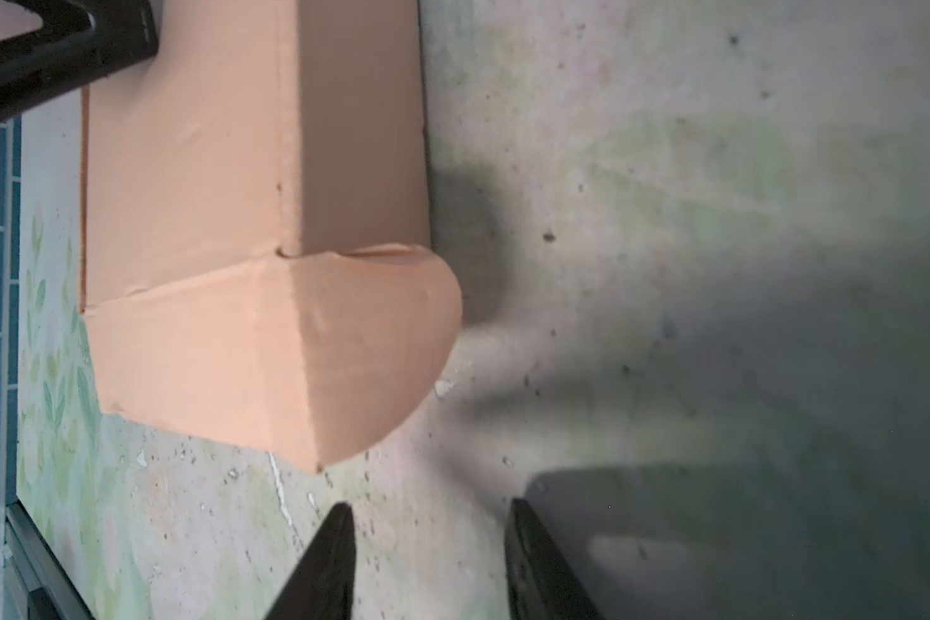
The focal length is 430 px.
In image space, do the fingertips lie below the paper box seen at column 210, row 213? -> yes
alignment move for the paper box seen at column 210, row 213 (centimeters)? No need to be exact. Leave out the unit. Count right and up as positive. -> -5, +6
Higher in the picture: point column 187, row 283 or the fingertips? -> point column 187, row 283
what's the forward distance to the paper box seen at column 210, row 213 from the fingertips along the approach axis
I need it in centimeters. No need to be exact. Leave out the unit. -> 3
